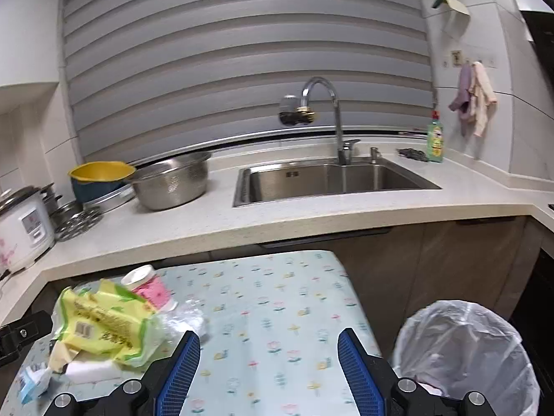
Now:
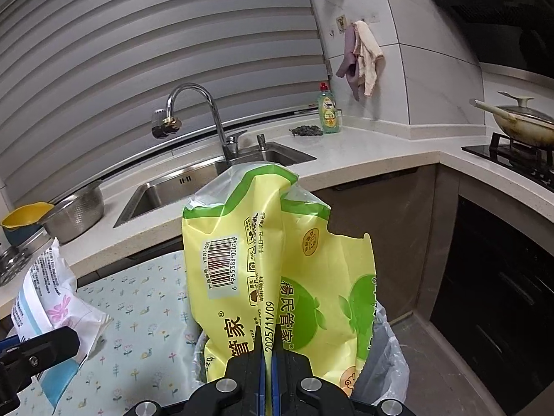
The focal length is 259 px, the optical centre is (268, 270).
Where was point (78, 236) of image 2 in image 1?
[174, 208]
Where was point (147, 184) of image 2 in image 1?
[250, 169]
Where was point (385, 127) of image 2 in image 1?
[485, 168]
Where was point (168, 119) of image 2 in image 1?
[303, 108]
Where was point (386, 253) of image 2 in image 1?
[473, 289]
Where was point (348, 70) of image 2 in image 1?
[461, 106]
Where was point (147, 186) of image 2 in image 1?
[251, 171]
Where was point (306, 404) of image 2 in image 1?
on the gripper
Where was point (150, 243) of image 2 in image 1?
[290, 235]
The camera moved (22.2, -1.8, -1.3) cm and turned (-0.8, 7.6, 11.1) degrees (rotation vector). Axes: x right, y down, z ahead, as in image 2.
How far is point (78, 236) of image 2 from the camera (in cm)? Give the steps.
Same point in image 1: (174, 208)
Lens distortion: too large to triangulate
Depth by eye ≈ 63.3 cm
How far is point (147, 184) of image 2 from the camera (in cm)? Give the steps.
Same point in image 1: (250, 169)
Lens distortion: too large to triangulate
Depth by eye ≈ 90.0 cm
